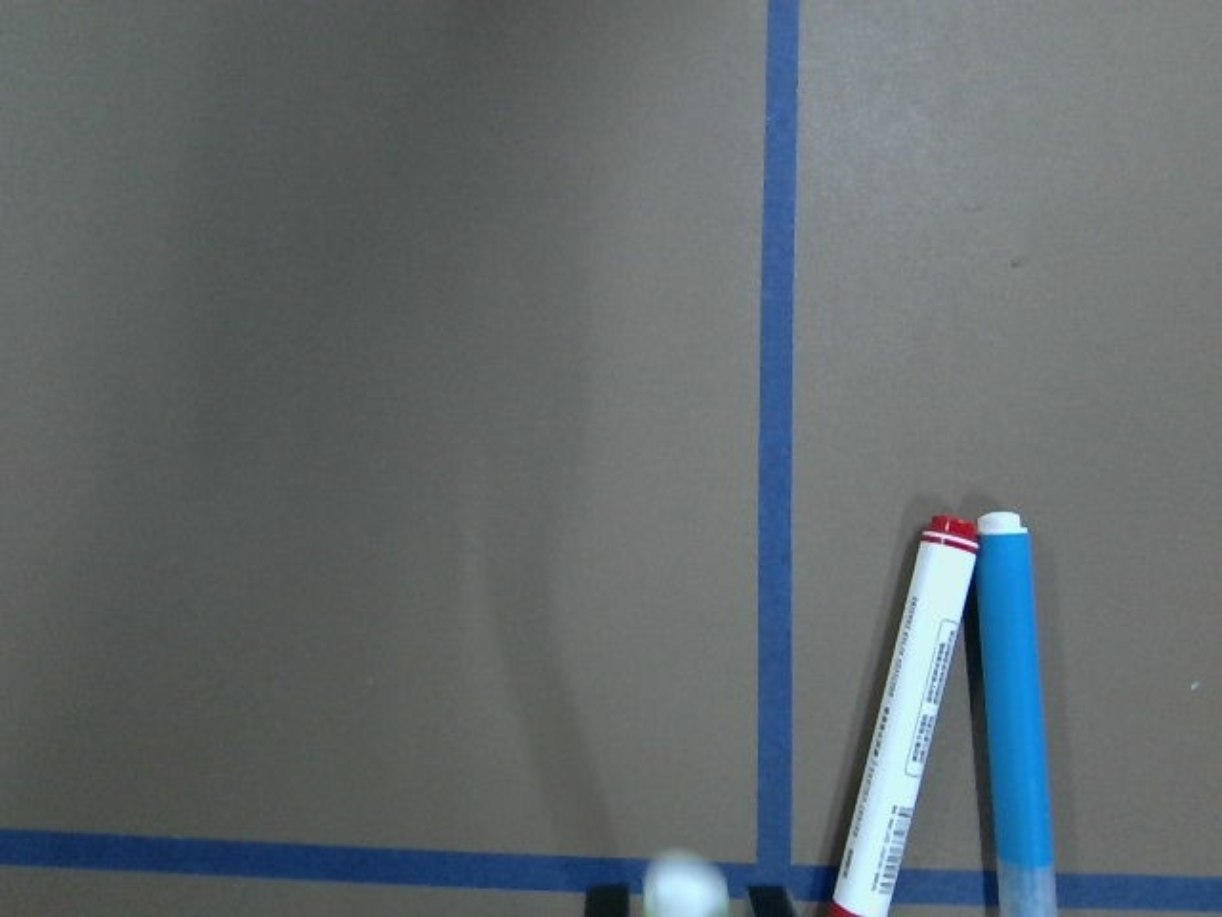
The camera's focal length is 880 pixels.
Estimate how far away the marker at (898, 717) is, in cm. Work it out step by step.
Actual size ≈ 1.5 cm
Edges: (879, 713), (933, 726)
Apparent size = √((933 − 879)² + (726 − 713)²) = 56 px
Distance = focal length × actual size / apparent size = 880 × 1.5 / 56 = 23.6 cm
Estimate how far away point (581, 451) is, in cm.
26.4
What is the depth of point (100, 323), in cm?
26.5
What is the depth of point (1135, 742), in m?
0.258
